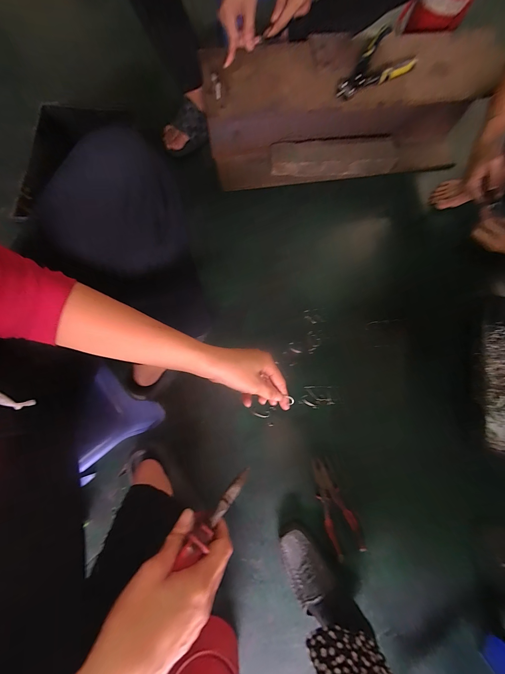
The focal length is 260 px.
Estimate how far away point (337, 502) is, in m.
0.544
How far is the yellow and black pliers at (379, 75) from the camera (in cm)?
56.3
